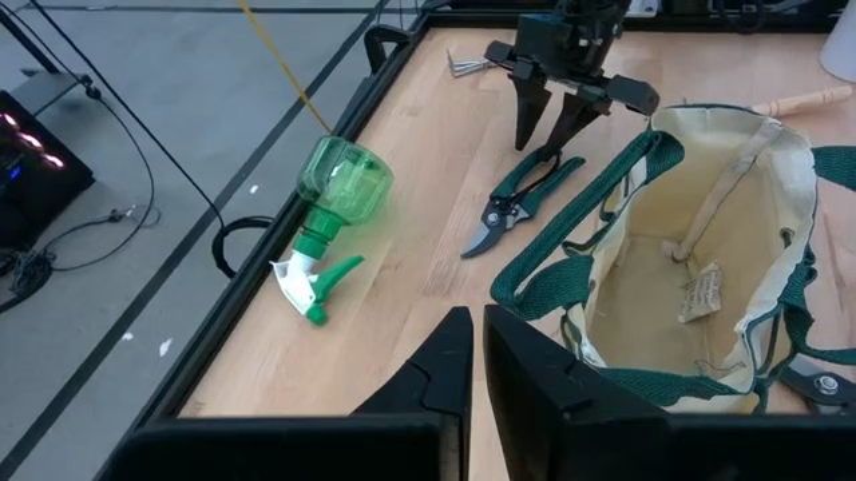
tcp to the bag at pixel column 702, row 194 along the approach axis, how far
I need it in mm. 209
am i left of the green spray bottle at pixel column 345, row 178 no
Which way is the bag from the gripper, left or right? right
